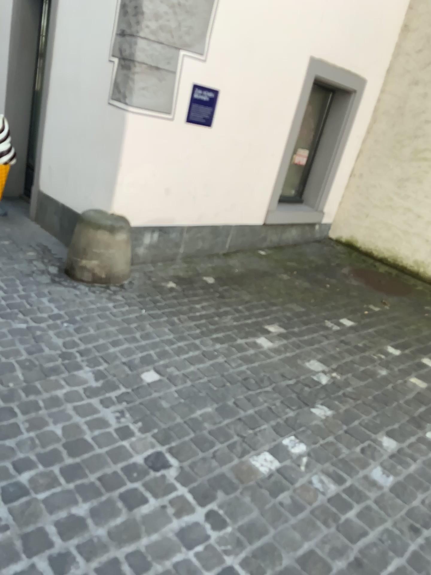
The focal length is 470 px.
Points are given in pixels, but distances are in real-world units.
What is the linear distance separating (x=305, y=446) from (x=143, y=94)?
8.37 feet

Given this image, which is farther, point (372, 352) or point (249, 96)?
point (249, 96)

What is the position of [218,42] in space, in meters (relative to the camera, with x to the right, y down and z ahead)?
(0.01, -1.81, 3.48)

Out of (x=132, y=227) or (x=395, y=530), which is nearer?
(x=395, y=530)

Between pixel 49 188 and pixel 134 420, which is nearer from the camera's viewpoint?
pixel 134 420

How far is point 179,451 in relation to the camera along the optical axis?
1958mm

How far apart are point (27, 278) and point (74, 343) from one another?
0.99m

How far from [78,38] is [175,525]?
12.1ft

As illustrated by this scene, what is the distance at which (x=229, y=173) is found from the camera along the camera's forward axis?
13.5 ft

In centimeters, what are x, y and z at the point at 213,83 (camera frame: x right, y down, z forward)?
(-2, -155, 359)

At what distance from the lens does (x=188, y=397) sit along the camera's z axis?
7.61 feet

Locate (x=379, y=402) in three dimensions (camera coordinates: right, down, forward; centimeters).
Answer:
(90, 64, 258)

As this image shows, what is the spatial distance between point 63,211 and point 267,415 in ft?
9.36

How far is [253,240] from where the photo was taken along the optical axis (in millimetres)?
4941

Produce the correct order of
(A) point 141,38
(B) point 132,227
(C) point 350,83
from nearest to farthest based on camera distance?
(A) point 141,38, (B) point 132,227, (C) point 350,83

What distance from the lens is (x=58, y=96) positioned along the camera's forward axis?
4180 millimetres

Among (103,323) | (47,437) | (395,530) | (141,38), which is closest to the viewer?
(395,530)

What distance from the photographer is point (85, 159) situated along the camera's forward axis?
12.5 ft

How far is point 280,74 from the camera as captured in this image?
4.04 metres

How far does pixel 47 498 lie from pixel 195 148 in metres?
2.84

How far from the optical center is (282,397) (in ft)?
8.06

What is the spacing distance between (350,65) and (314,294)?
96.0 inches

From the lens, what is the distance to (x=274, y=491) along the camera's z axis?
6.01ft
